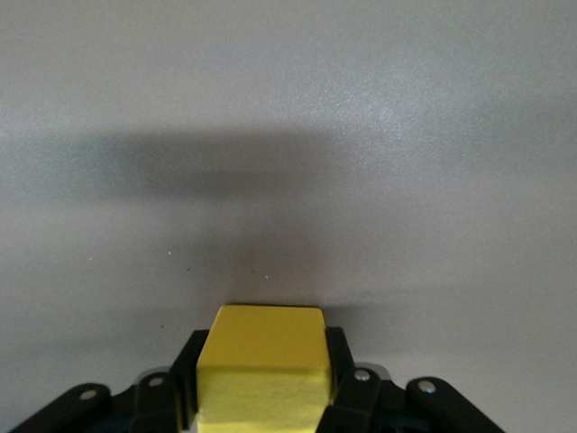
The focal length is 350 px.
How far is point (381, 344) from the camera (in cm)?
17.3
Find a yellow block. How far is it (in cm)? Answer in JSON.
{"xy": [263, 365], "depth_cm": 12.3}
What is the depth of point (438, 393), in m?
0.102
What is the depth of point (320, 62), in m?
0.146
